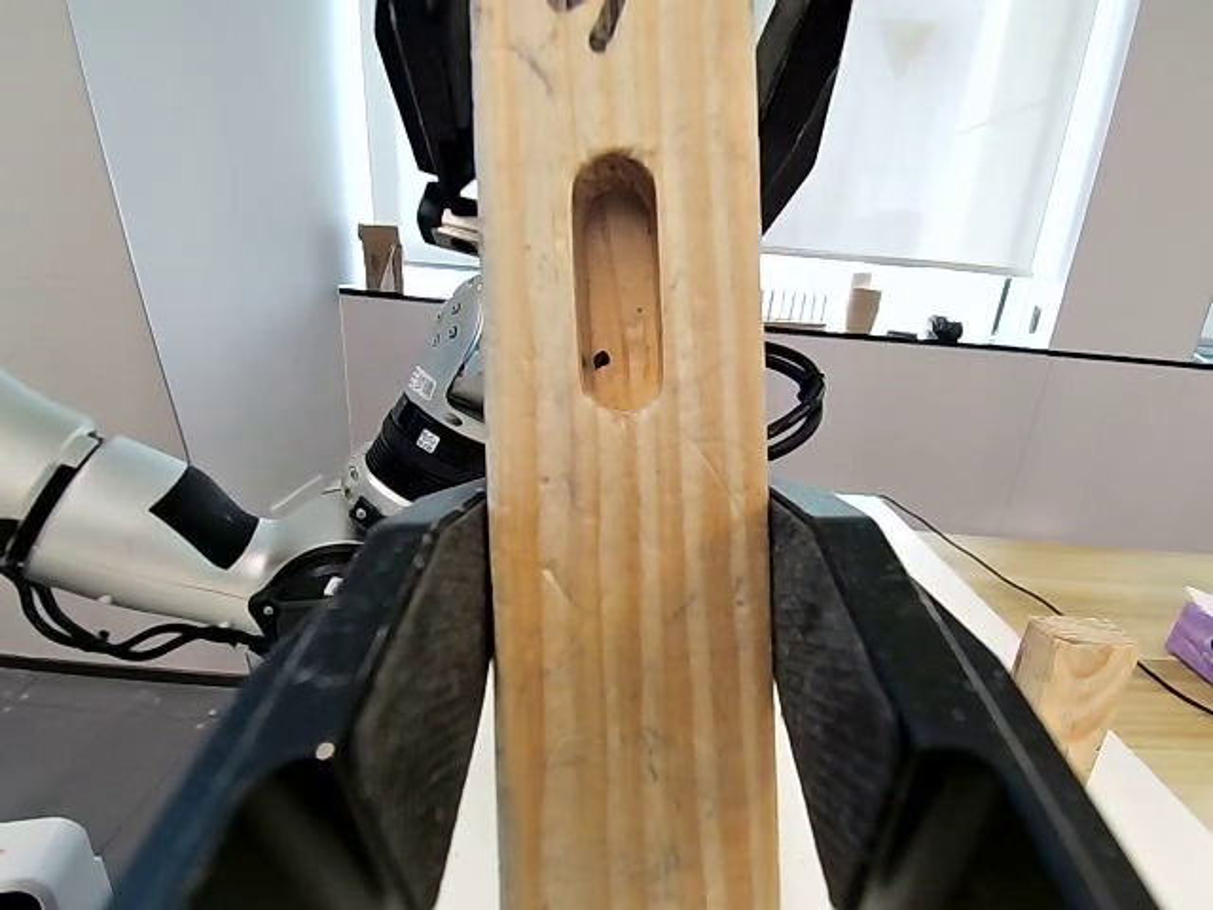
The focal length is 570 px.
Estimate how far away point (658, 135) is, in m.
0.08
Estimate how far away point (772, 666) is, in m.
0.08
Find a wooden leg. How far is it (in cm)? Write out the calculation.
Pixel: (616, 133)
Opposite edges: (488, 458), (765, 450)
Apparent size = √((765 - 488)² + (458 - 450)²) = 277 px
Actual size ≈ 4.1 cm
Depth = focal length × actual size / apparent size = 570 × 4.1 / 277 = 8.4 cm
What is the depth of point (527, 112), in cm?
8.3
